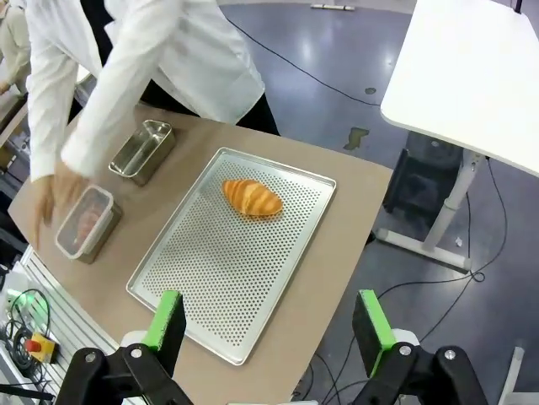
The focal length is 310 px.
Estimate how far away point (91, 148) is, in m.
0.483
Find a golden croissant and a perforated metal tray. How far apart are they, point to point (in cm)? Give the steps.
Golden croissant: at (251, 198), depth ~ 60.2 cm
Perforated metal tray: at (220, 270), depth ~ 58.5 cm
Difference across the image ~ 15.3 cm
Depth difference = 60.2 - 58.5 = 1.7 cm
Straight-line distance = sqrt(difference across the image**2 + depth difference**2) = sqrt(15.3**2 + 1.7**2) = 15.4 cm
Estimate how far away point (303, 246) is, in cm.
56.6
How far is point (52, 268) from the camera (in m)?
0.680
